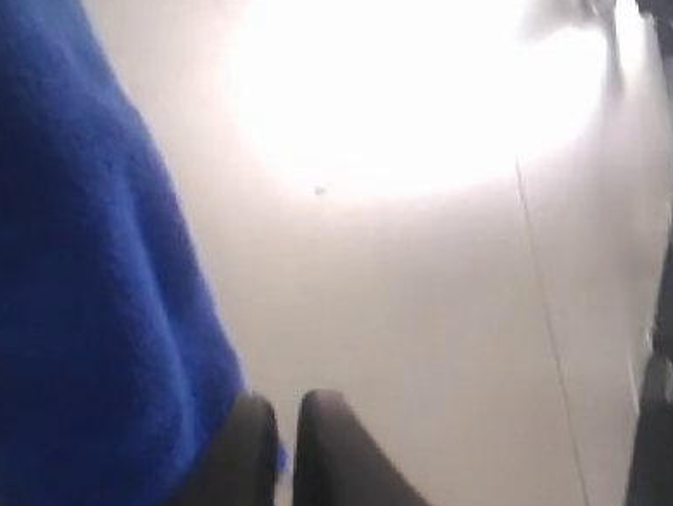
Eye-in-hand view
- further back: the surface at (408, 50) or the surface at (585, 11): The surface at (585, 11)
- the surface at (28, 479) camera distance: 159 mm
- the surface at (28, 479)–the surface at (572, 97) distance: 707 mm
- the surface at (637, 45) range from camera: 1249 mm
- the surface at (45, 465) range from camera: 159 mm
- the surface at (266, 49) depth: 299 mm
- lens-to-surface at (572, 97) distance: 786 mm
- d(the surface at (408, 50), the surface at (585, 11)): 551 mm
